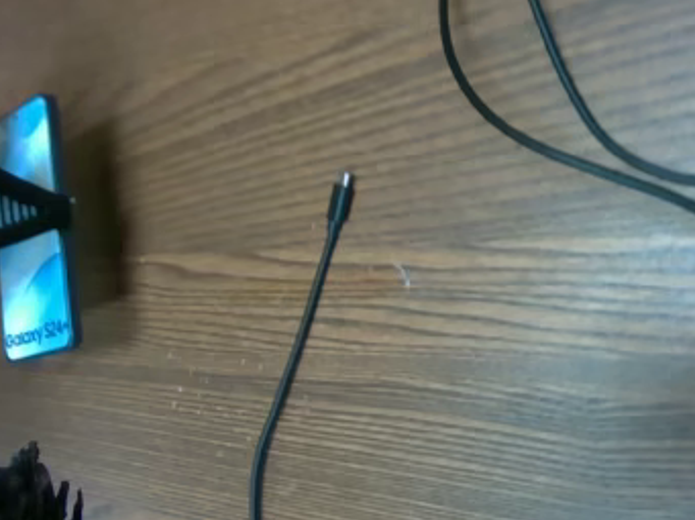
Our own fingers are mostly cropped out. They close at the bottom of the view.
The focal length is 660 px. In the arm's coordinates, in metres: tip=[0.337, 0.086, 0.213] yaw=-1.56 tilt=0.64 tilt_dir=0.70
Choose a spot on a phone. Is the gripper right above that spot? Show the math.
Phone: at (35, 272)
Going straight down, the gripper lands at: (619, 360)
Offset right in the image ≈ -0.334 m
Offset up in the image ≈ 0.039 m
Image right, in the arm's axes = (cos(yaw), sin(yaw)) = (cos(-1.56), sin(-1.56)) = (0.011, -1.000)
Image up, in the arm's axes = (-sin(yaw), cos(yaw)) = (1.000, 0.011)
Move = offset right * image right + offset up * image up = -0.334 * (0.011, -1.000) + 0.039 * (1.000, 0.011) = (0.035, 0.334) m
New position = tip + move = (0.337, 0.086) + (0.035, 0.334) = (0.372, 0.420) m
Distance to move = sqrt(0.035^2 + 0.334^2) = 0.336 m
Lined up (within 0.02 m)? 0.336 >= 0.02, so no
